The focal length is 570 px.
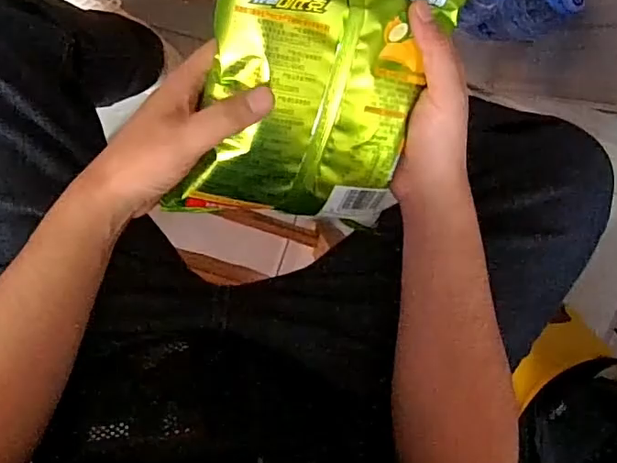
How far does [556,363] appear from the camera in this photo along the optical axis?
888 millimetres

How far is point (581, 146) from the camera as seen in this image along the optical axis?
44.0 cm

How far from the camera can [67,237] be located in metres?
0.31

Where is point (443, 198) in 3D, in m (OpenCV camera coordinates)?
(0.085, -0.020, 0.346)

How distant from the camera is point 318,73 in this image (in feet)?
1.00

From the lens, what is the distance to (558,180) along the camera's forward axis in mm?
408

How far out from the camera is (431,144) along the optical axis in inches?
13.21

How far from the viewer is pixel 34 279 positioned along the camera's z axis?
0.30 metres

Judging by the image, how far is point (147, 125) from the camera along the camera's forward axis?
30.8 centimetres

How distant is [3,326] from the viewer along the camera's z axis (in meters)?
0.29
